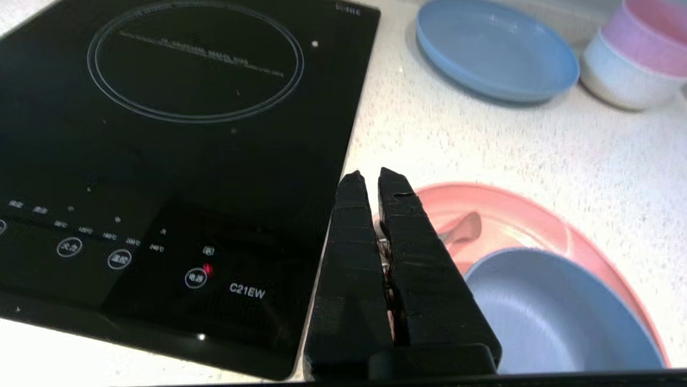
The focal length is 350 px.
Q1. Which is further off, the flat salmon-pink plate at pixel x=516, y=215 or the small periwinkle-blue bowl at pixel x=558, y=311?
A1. flat salmon-pink plate

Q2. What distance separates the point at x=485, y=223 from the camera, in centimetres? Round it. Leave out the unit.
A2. 26

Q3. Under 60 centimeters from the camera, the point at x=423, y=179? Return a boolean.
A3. true

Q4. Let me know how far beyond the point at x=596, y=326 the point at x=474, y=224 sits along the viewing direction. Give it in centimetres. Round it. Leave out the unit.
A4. 6

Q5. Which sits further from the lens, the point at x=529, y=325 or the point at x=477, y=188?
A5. point at x=477, y=188

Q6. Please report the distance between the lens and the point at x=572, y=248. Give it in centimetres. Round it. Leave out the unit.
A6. 25

